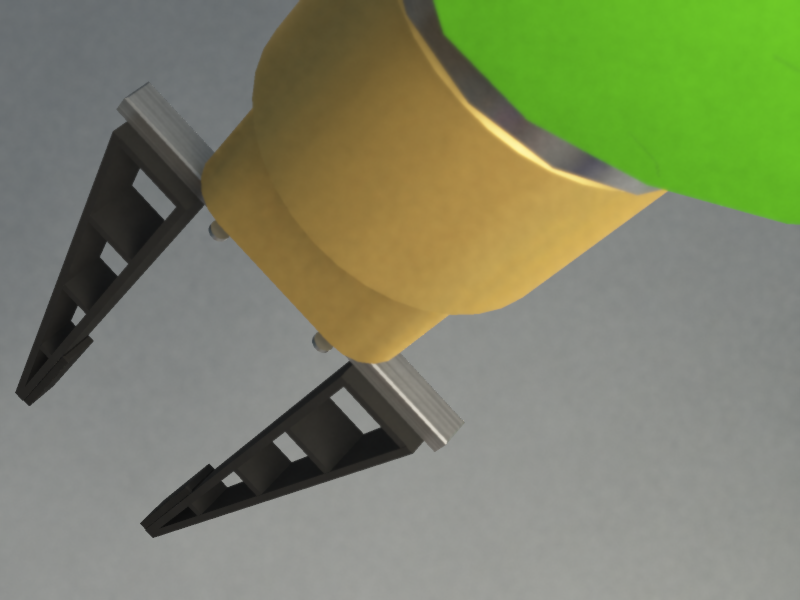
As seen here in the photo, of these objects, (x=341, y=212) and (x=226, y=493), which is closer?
(x=341, y=212)

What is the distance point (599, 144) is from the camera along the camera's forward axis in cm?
22.9

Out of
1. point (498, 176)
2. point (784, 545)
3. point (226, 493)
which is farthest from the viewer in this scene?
point (784, 545)

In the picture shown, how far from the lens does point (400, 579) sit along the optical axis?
55.4cm

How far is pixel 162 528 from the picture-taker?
0.430 m

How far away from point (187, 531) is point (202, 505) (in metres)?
0.152

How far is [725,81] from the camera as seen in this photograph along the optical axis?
0.667 ft

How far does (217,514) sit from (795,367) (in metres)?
0.274

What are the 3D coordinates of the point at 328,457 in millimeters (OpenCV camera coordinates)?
(-18, 39, 367)

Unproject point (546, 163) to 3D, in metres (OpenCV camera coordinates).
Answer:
(0.023, -0.022, 0.239)

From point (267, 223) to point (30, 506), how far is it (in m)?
0.287

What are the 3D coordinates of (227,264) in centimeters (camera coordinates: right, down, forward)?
(-7.0, -1.4, 60.3)

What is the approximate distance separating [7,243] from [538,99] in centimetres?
42.5

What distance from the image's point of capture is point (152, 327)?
593mm

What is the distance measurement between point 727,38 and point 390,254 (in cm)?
9.2

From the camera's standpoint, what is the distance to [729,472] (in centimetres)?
57.0

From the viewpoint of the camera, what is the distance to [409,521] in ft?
1.846

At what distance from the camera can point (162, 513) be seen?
1.396 feet

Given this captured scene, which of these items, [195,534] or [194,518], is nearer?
[194,518]

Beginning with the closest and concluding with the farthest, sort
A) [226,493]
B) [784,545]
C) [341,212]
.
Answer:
[341,212] → [226,493] → [784,545]

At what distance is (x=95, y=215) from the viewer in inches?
14.26

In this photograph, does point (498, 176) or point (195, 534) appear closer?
point (498, 176)

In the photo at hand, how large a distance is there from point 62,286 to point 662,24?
228 mm
